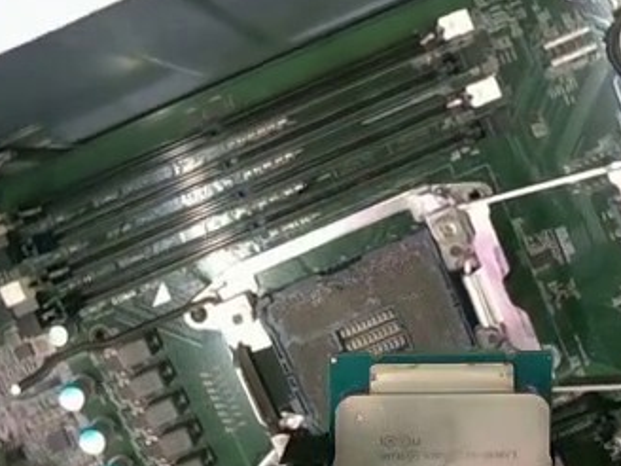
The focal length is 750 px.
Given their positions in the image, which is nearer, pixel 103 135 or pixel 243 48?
pixel 243 48

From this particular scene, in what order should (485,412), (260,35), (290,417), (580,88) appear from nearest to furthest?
(485,412), (260,35), (580,88), (290,417)

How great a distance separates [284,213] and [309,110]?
1.28 inches

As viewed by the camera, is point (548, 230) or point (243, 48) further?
point (548, 230)

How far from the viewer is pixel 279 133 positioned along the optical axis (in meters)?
0.232

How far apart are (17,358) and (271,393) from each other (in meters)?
0.082

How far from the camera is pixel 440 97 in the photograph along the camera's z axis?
0.223 metres

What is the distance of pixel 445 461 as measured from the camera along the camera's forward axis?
14.5cm

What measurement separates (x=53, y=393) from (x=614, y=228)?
0.187m

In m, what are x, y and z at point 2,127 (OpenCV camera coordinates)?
(-0.079, -0.028, 0.202)

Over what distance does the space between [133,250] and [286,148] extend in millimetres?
58

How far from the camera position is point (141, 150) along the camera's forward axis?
0.787ft

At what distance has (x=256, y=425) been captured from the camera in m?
0.249

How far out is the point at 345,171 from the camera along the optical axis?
23.2cm

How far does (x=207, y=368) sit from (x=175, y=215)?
50 mm

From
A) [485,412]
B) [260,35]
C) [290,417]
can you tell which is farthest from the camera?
[290,417]

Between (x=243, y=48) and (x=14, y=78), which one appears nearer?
(x=14, y=78)

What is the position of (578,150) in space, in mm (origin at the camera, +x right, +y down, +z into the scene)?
(84, -26, 225)

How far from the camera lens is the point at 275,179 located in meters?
0.235

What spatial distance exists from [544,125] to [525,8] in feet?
0.121

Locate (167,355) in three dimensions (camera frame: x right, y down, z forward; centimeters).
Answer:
(-4.5, 3.8, 24.9)

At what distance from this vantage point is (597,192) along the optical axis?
8.90 inches

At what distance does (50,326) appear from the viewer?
0.243 m
